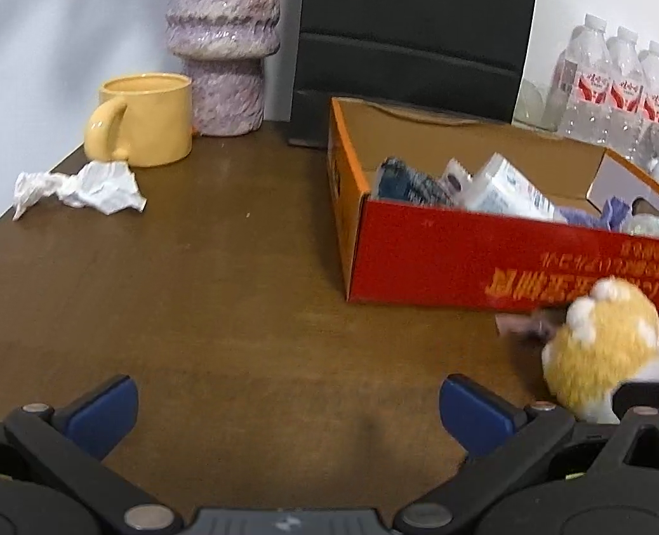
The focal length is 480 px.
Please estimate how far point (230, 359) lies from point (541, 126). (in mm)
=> It's about 520mm.
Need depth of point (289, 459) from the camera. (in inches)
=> Estimated at 8in.
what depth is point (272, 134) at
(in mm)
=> Somewhere near 554mm.
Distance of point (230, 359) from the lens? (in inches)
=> That's 9in.
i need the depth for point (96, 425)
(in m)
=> Its depth is about 0.11m.
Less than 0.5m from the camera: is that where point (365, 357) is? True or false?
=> True
